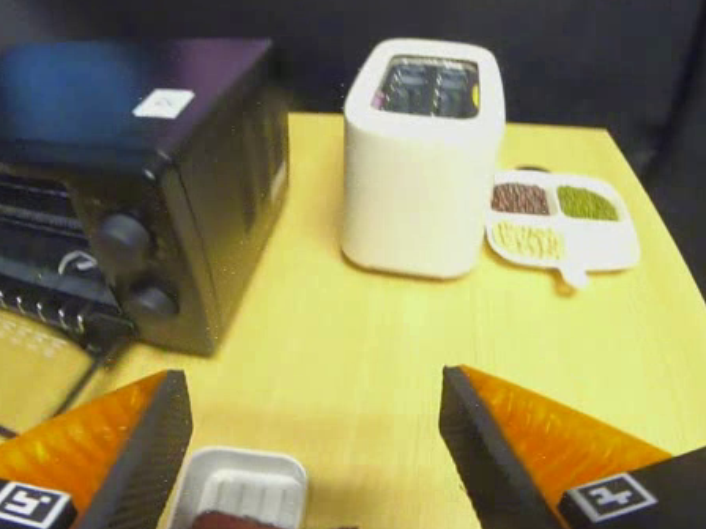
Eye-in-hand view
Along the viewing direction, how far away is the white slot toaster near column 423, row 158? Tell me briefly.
The white slot toaster near column 423, row 158 lies at roughly 36.0cm from the camera.

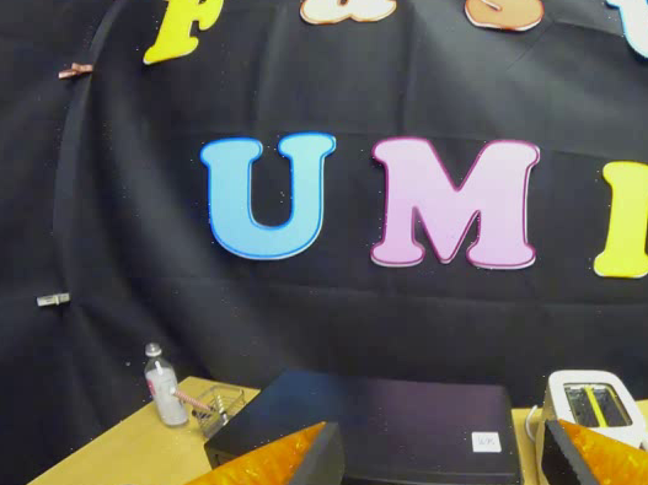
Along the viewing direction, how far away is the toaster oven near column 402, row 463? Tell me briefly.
The toaster oven near column 402, row 463 lies at roughly 33.2cm from the camera.

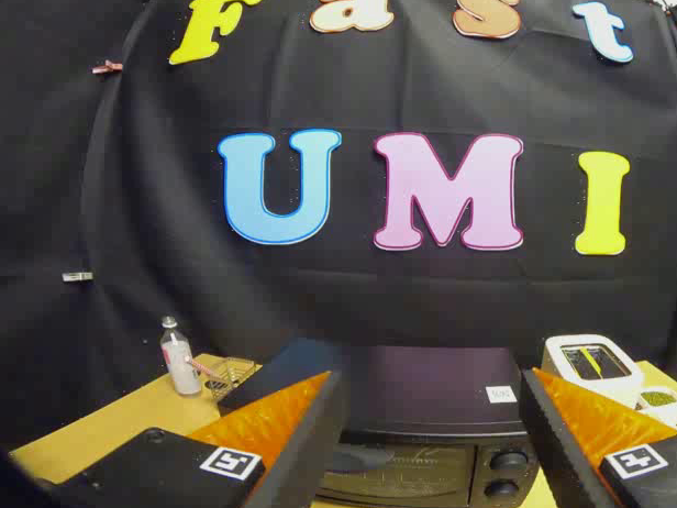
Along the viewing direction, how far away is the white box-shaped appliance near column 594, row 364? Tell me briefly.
The white box-shaped appliance near column 594, row 364 lies at roughly 39.8cm from the camera.

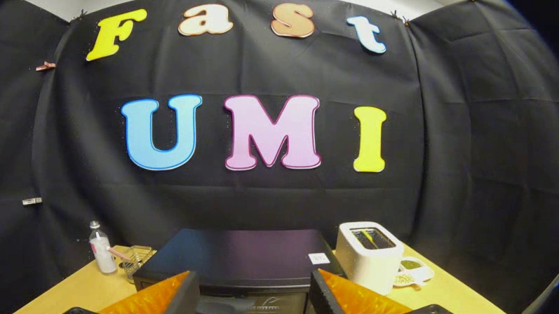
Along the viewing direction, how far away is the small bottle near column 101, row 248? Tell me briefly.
The small bottle near column 101, row 248 lies at roughly 43.0cm from the camera.

